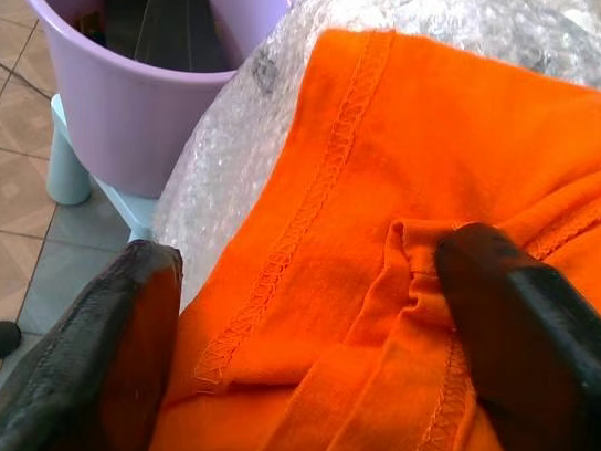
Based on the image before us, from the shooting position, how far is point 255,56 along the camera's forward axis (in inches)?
8.66

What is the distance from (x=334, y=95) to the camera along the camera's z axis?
113mm

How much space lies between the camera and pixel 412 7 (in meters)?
0.145

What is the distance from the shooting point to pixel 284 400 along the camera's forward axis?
8.6 cm

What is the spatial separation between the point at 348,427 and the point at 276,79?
0.478 ft

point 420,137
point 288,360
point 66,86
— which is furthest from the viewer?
point 66,86

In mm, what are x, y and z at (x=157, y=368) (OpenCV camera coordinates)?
(-27, 27, 83)

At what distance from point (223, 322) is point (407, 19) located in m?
0.112

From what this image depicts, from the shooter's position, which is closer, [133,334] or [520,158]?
[133,334]

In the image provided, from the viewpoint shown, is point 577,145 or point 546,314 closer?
point 546,314

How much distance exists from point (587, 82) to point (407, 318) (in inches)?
3.87

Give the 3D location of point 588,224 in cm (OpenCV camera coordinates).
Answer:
(6.1, 0.0, 9.7)

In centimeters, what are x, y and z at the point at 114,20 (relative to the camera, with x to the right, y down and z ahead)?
(-22.7, -25.0, 53.4)

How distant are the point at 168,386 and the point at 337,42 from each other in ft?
0.303

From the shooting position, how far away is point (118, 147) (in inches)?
20.76

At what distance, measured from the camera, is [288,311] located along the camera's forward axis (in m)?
0.095

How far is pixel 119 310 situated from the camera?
6.6 centimetres

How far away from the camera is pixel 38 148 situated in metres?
0.914

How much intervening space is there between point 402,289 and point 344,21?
0.342ft

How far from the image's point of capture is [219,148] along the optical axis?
22.0 cm

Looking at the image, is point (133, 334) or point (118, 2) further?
point (118, 2)

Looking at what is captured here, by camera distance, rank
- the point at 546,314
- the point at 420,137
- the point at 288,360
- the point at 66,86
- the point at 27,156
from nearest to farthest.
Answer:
the point at 546,314, the point at 288,360, the point at 420,137, the point at 66,86, the point at 27,156

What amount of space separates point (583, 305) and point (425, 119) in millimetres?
59
